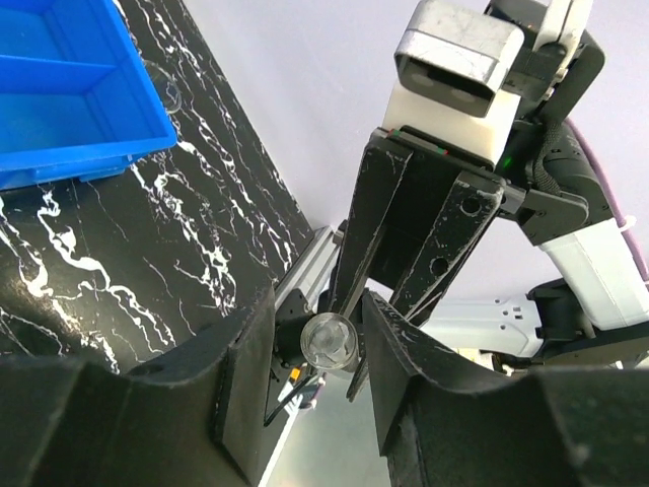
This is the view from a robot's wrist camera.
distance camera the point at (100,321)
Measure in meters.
0.354 meters, roughly.
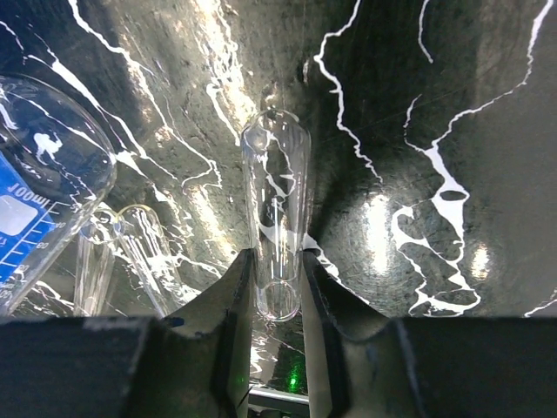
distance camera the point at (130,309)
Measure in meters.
0.248 meters, roughly.
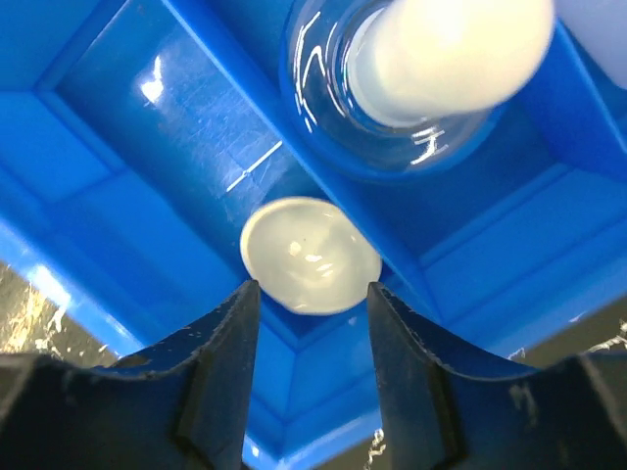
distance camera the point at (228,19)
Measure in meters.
0.164 meters, roughly.
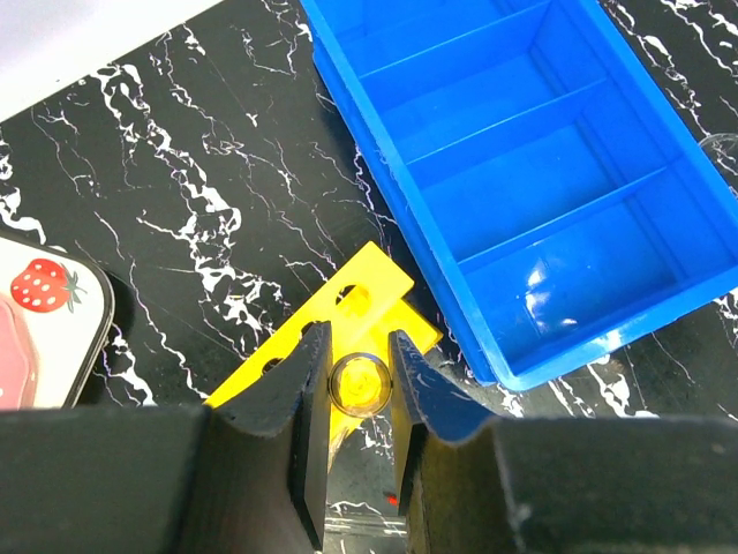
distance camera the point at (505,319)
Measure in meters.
0.357 meters, roughly.
